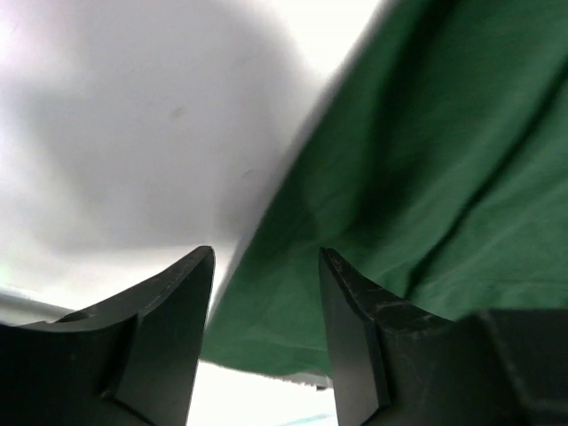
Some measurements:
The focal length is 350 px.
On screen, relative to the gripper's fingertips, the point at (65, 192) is higher.
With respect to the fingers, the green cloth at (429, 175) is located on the right.
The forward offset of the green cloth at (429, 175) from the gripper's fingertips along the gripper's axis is 0.9 centimetres.
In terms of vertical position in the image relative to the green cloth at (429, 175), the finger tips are further down.
